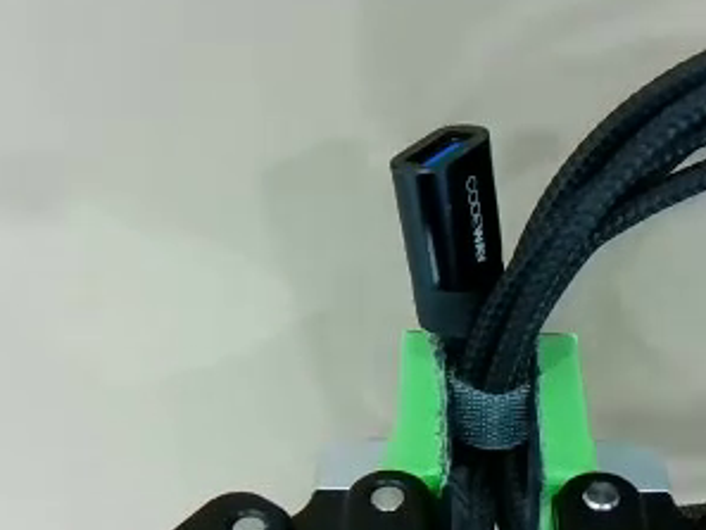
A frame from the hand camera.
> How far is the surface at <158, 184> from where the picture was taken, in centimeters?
roughly 17.6 centimeters
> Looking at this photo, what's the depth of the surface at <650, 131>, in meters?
roughly 0.130 meters
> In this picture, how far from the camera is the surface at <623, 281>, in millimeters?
roughly 173 millimeters
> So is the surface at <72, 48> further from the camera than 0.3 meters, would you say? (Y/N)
N
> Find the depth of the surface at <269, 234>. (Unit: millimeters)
roughly 178 millimeters
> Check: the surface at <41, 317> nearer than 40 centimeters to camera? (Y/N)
Y
